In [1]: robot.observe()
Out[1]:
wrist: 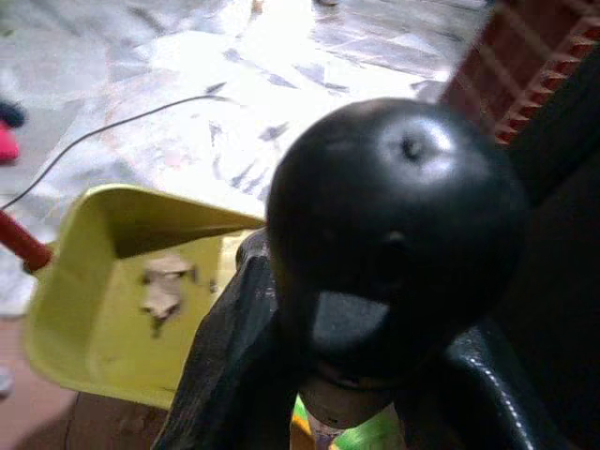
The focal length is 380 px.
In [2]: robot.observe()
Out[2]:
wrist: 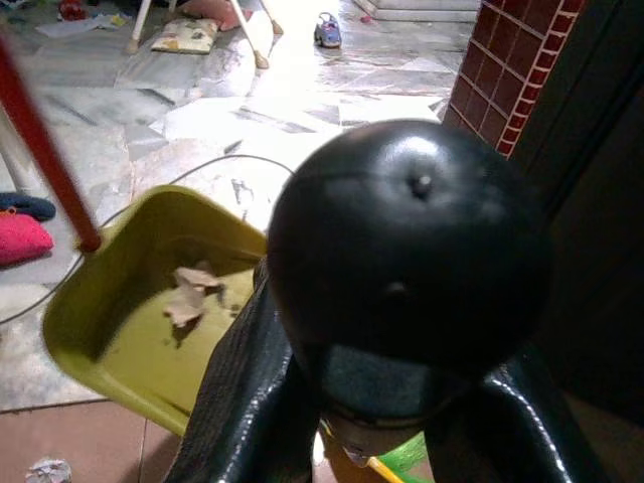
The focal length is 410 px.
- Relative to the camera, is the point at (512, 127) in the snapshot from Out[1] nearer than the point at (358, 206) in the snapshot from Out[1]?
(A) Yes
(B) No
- (B)
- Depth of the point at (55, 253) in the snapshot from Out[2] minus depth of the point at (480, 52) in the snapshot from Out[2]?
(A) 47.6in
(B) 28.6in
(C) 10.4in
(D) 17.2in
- (D)
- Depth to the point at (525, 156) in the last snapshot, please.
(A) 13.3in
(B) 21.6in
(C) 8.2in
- (B)
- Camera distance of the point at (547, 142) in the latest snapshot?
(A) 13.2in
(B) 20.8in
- (B)
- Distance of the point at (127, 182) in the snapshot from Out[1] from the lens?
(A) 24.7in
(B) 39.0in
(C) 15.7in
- (B)
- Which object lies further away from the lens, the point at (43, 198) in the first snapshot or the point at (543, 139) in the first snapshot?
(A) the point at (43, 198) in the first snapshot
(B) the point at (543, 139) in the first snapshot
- (A)
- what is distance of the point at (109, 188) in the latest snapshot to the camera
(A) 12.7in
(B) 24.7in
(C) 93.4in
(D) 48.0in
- (D)
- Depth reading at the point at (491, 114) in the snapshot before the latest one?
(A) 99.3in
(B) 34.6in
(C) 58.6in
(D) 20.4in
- (D)
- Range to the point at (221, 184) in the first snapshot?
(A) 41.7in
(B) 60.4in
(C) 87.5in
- (A)
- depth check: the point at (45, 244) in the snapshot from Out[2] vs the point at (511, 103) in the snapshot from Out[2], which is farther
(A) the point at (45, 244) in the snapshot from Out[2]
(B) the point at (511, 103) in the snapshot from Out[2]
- (A)
